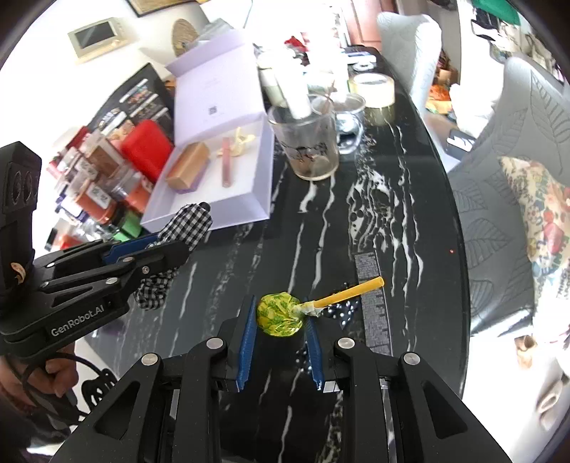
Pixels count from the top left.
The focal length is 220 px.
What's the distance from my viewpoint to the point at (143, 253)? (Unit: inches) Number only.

4.9

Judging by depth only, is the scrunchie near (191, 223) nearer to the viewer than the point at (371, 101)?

Yes

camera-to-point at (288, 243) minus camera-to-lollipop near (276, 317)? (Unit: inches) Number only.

6.9

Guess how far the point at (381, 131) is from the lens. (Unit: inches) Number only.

13.0

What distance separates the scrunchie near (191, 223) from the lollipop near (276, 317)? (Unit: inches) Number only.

3.8

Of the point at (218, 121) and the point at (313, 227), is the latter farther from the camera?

No

